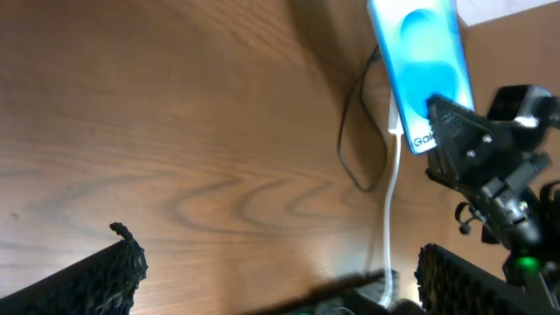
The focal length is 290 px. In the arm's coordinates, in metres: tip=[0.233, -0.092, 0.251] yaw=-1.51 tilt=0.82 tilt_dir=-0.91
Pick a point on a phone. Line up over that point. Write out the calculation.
Phone: at (422, 66)
Spot straight below the gripper: (111, 182)
Offset right in the image: about 0.210 m
Offset up in the image: about 0.116 m
Image right, in the arm's axes = (cos(yaw), sin(yaw)) = (cos(-1.51), sin(-1.51)) = (0.061, -0.998)
Image up, in the arm's axes = (-sin(yaw), cos(yaw)) = (0.998, 0.061)
Move = offset right * image right + offset up * image up = 0.210 * (0.061, -0.998) + 0.116 * (0.998, 0.061) = (0.129, -0.203) m
Target = tip + move = (0.233, -0.092) + (0.129, -0.203) = (0.362, -0.295) m
Length of the move = sqrt(0.129^2 + (-0.203)^2) = 0.241 m
Lined up already (within 0.02 m)? 0.241 >= 0.02, so no
